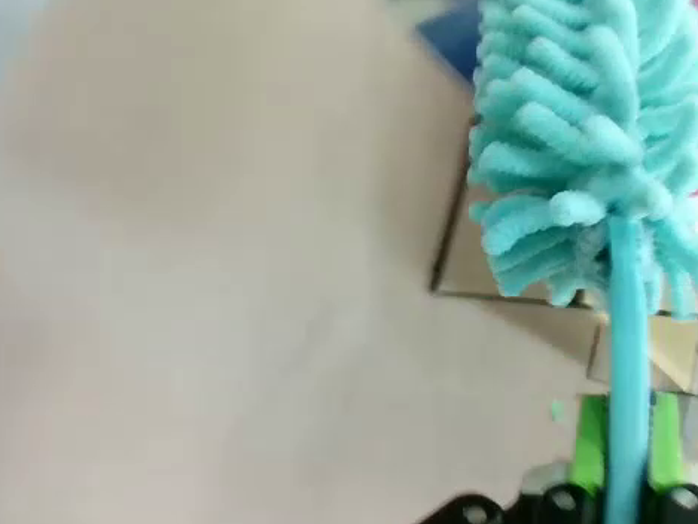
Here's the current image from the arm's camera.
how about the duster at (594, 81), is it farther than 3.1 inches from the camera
yes
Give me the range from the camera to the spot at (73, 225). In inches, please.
I'd estimate 11.5 inches.
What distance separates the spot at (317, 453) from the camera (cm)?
45.5 centimeters, roughly.
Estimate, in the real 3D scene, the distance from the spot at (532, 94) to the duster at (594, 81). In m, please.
About 0.022 meters, straight-line.
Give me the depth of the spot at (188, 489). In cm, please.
That's 34.7 centimeters.
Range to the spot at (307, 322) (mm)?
The spot at (307, 322) sits about 450 millimeters away.
